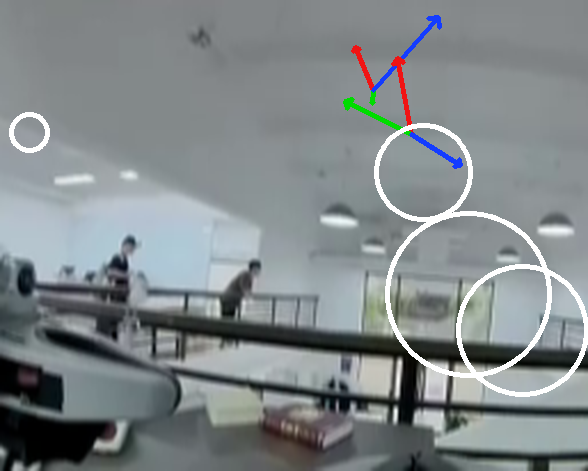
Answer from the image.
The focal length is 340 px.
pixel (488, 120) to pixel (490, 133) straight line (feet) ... 1.1
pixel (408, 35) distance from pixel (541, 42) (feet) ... 4.2
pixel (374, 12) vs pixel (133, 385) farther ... pixel (374, 12)
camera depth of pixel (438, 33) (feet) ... 9.6
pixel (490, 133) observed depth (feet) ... 13.9
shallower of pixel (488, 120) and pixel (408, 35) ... pixel (408, 35)
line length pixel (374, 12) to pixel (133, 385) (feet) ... 11.6
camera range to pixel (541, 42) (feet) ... 8.3
